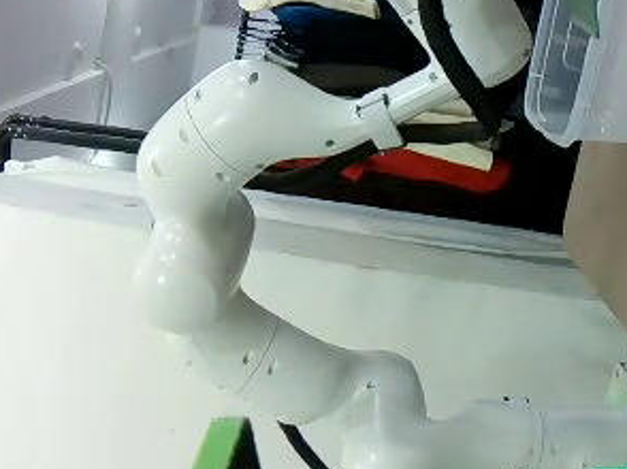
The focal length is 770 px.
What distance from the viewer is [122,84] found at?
15.313ft

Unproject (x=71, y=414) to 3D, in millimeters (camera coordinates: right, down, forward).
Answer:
(-733, 531, 2188)

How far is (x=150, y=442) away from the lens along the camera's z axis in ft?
7.198

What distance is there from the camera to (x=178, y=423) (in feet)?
7.089

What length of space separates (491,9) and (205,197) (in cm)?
32.2

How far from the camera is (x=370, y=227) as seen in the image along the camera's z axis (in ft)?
7.281

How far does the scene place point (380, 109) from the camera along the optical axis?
0.737 metres

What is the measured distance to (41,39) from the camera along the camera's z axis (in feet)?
10.995

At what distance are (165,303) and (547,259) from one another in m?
1.615

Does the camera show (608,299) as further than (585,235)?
No

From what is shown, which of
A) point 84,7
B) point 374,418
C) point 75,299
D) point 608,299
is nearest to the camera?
point 608,299

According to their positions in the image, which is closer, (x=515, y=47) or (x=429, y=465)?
(x=515, y=47)

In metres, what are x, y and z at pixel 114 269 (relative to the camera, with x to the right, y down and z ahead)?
(-0.538, 0.095, 2.024)

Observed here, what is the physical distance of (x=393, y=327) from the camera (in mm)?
2022

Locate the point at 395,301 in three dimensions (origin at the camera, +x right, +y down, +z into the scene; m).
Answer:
(0.212, 0.176, 1.999)

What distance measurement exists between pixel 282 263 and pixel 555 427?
1155 mm

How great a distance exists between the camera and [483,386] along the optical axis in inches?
81.06

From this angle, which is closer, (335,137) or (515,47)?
(515,47)

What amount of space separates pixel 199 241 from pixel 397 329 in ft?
4.373

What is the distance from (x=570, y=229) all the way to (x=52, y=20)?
3.098 meters

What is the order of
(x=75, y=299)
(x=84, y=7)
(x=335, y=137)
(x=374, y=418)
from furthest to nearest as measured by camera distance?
(x=84, y=7) > (x=75, y=299) > (x=374, y=418) > (x=335, y=137)

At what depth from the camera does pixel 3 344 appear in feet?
6.990

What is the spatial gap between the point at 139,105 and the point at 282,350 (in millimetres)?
4548
